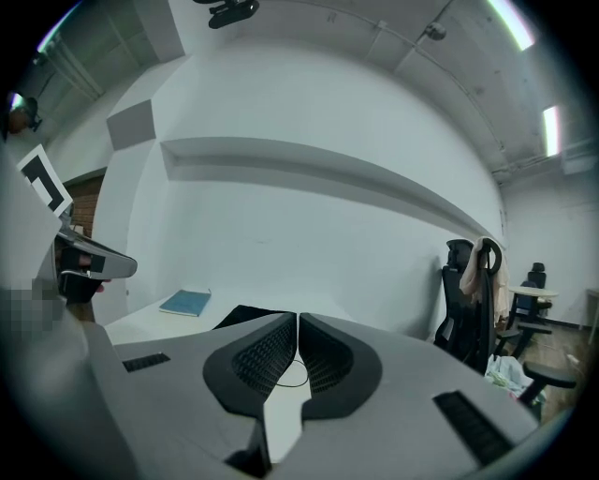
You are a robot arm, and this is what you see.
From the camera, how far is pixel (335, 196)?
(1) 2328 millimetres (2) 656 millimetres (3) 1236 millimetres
2
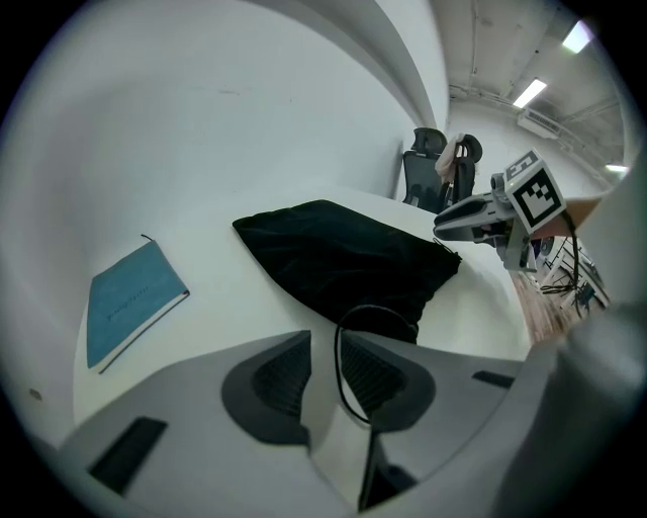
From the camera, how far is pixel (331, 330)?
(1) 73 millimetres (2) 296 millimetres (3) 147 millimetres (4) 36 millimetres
3
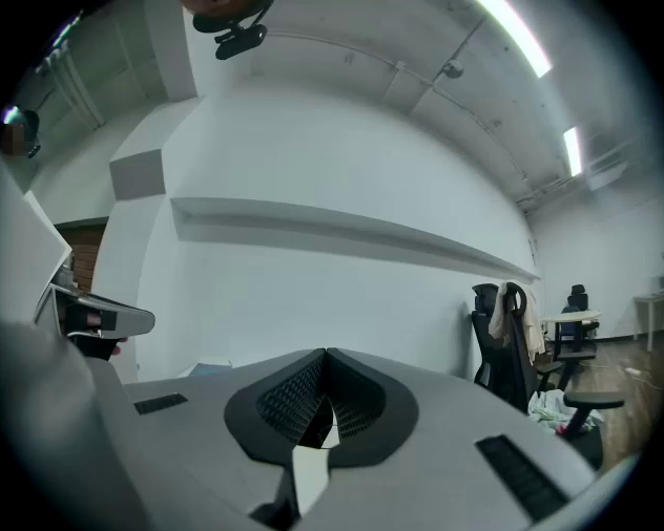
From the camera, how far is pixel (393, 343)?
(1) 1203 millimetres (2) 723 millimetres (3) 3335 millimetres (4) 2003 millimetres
2
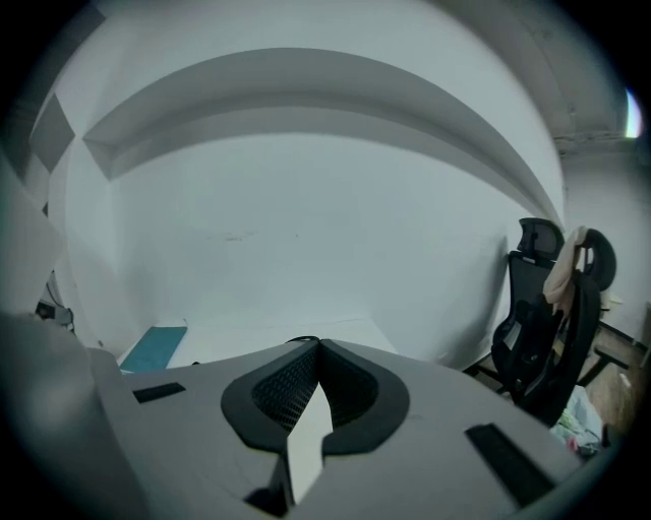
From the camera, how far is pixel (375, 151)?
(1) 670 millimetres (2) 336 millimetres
2
